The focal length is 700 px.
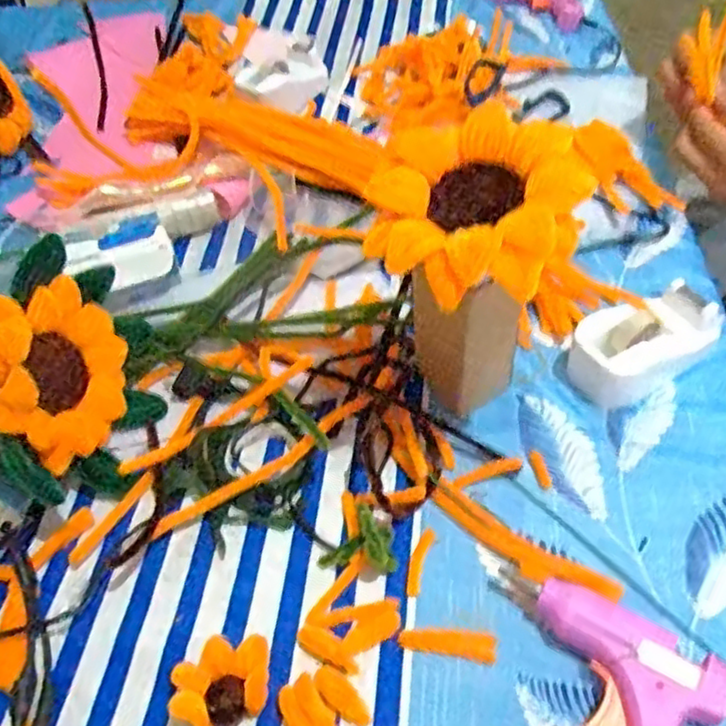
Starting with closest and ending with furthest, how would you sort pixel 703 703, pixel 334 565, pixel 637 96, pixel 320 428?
pixel 703 703
pixel 334 565
pixel 320 428
pixel 637 96

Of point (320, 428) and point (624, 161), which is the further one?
point (624, 161)

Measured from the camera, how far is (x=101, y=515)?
459mm

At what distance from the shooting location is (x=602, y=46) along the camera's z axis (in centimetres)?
76.3

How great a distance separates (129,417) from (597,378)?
33.0 centimetres

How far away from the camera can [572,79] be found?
73.0cm

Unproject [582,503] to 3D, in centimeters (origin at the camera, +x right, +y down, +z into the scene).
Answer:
(13.7, 8.7, 43.6)

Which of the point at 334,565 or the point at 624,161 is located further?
the point at 624,161

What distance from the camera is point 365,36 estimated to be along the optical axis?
0.836m

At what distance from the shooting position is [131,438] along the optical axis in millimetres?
490

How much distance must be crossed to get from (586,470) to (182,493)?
0.264 meters

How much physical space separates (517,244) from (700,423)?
0.716ft

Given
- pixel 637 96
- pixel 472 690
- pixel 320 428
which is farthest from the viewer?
pixel 637 96

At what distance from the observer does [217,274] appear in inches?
23.53

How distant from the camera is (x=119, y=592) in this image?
427mm

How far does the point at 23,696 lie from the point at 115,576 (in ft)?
0.256

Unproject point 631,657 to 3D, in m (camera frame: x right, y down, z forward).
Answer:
(0.135, 0.148, 0.351)

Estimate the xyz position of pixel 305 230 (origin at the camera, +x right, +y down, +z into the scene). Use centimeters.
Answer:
(-5.0, -11.6, 61.3)

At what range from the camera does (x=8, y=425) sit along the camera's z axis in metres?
0.418

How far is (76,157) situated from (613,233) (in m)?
0.570

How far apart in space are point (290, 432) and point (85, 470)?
141 millimetres

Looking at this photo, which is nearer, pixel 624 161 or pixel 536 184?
pixel 536 184

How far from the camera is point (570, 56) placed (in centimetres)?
76.0
